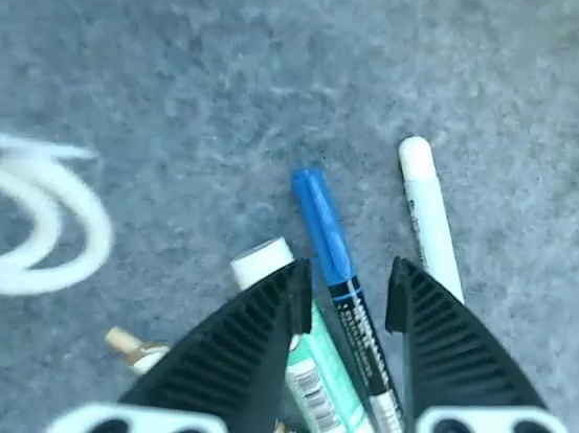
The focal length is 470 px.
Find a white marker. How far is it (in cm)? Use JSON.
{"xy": [422, 189], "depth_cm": 16.5}
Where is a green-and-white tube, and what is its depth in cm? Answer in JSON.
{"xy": [317, 378], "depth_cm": 14.3}
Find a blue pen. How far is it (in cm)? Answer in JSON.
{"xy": [310, 189], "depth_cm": 16.1}
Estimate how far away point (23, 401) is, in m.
0.168
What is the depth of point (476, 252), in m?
0.175
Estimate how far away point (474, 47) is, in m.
0.173
